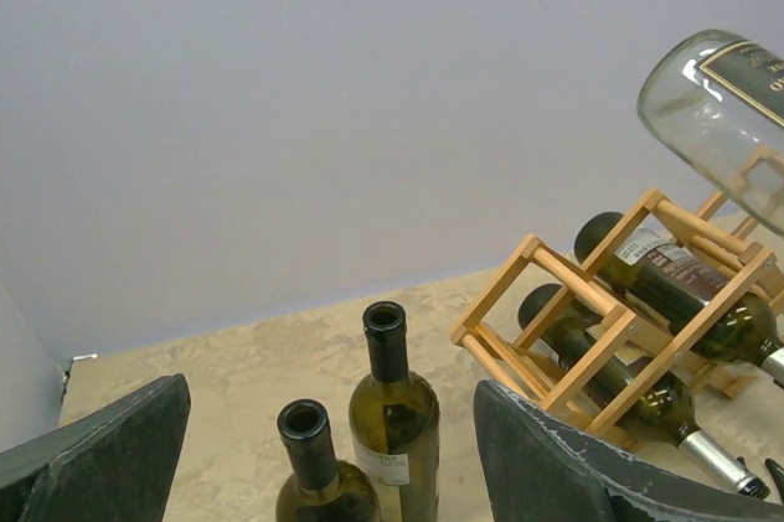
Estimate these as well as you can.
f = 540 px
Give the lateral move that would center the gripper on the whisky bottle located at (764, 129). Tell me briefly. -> Something like 11 inches to the right.
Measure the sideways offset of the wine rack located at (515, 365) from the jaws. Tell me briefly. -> From here, 6 inches to the right.
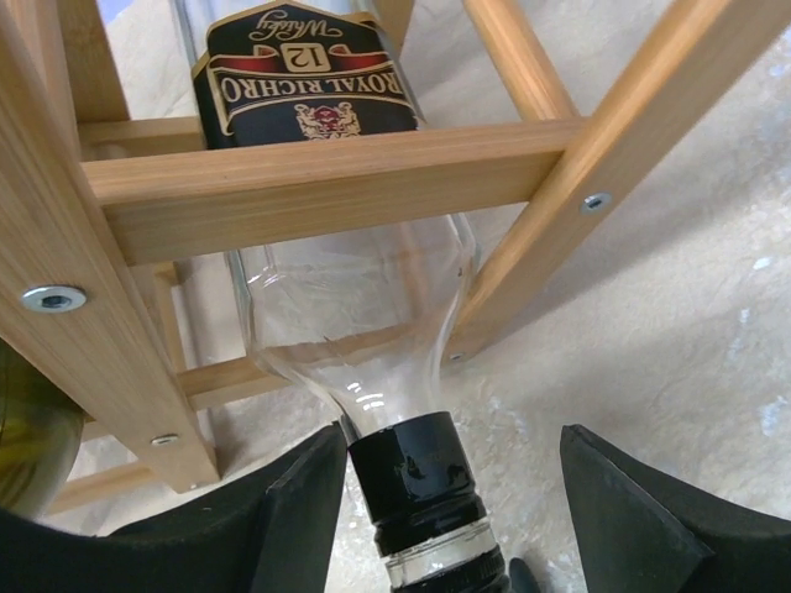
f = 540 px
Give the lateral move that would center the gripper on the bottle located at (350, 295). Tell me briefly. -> Something like 1 inch to the left.
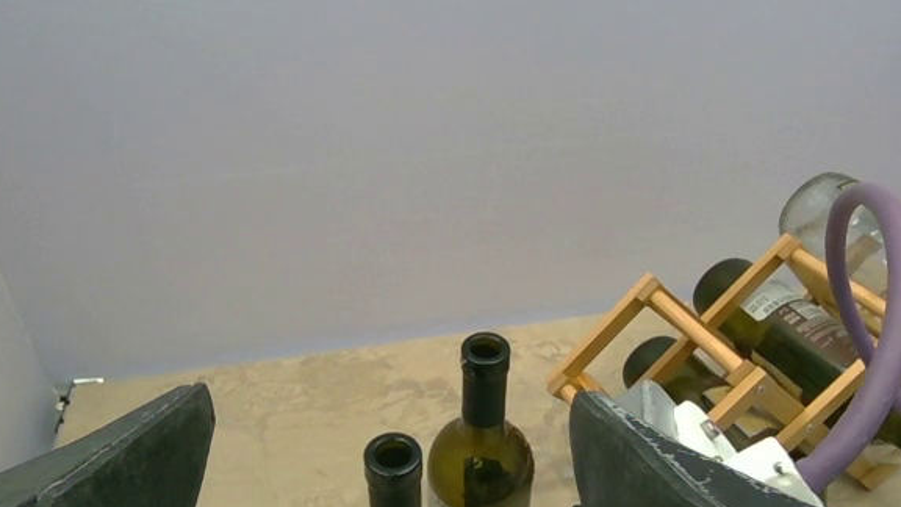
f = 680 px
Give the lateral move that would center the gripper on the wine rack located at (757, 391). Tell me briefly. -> Something like 9 inches to the right.
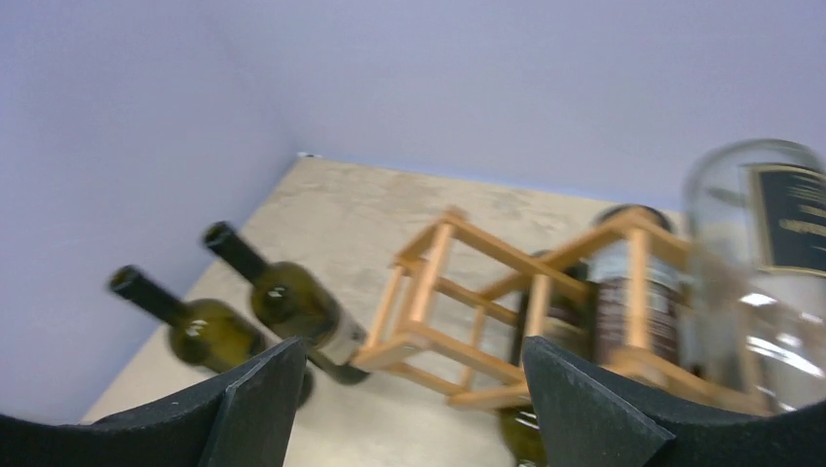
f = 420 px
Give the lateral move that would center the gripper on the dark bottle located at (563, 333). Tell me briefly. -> Something like 5 inches to the right.
